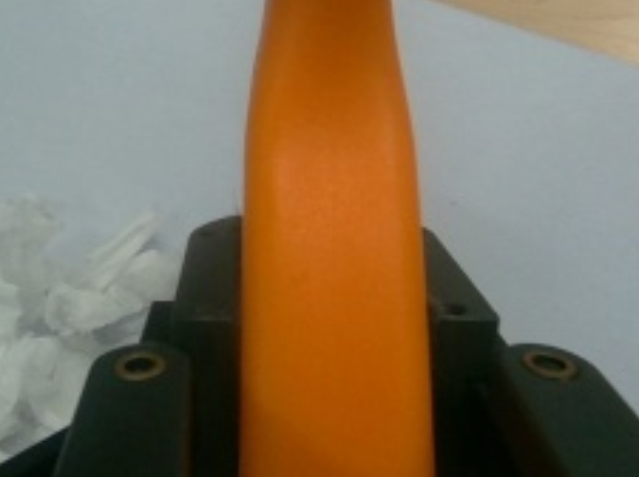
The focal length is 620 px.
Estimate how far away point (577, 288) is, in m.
0.19
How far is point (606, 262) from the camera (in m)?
0.19
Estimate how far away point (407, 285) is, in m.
0.08
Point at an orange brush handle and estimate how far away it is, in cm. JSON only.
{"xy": [333, 327], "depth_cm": 7.4}
